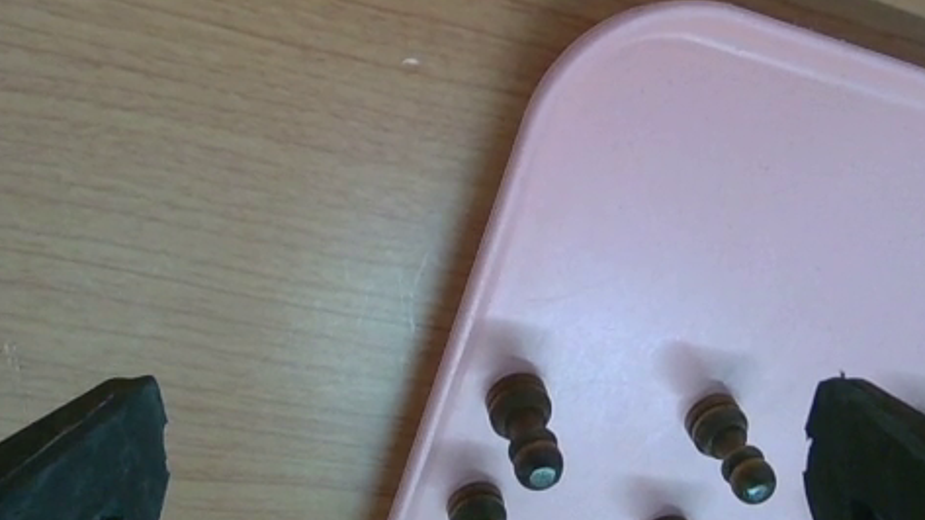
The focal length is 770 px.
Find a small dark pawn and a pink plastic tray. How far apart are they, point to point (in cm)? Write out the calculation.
Small dark pawn: pixel (517, 401), depth ≈ 18.5 cm
Pink plastic tray: pixel (759, 206), depth ≈ 18.6 cm
Difference in the image plane ≈ 7.6 cm
Depth difference = 18.6 - 18.5 = 0.1 cm
Distance = sqrt(difference in the image plane^2 + depth difference^2) = sqrt(7.6^2 + 0.1^2) = 7.6 cm
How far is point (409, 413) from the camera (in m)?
0.193
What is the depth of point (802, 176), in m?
0.185
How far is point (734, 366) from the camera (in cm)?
20.2
